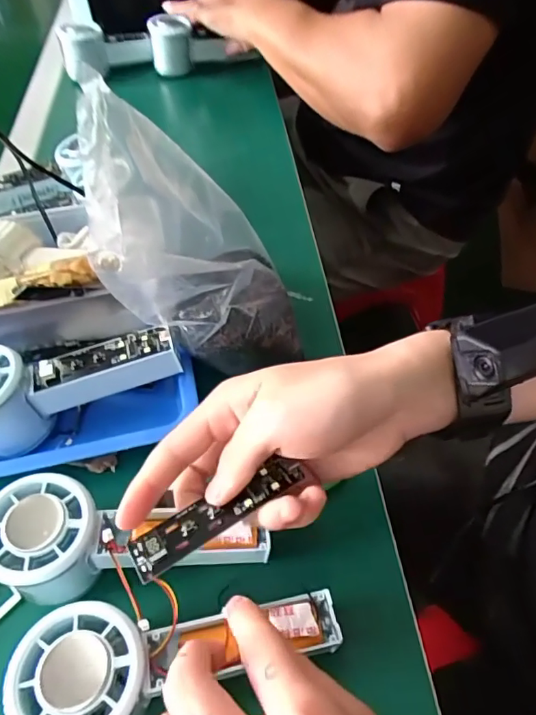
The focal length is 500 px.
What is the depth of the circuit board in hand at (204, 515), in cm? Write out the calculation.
Edge pixels: (133, 564), (302, 465)
Actual span ≈ 9.6 cm
Span in the image = √((302 − 133)² + (564 − 465)²) = 196 px
Depth = focal length × actual span ÷ span in the image = 500 × 9.6 ÷ 196 = 24.5 cm
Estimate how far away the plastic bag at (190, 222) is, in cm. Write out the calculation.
Edge pixels: (77, 132), (302, 360)
Actual span ≈ 21.0 cm
Span in the image = √((302 − 77)² + (360 − 132)²) = 320 px
Depth = focal length × actual span ÷ span in the image = 500 × 21.0 ÷ 320 = 32.8 cm
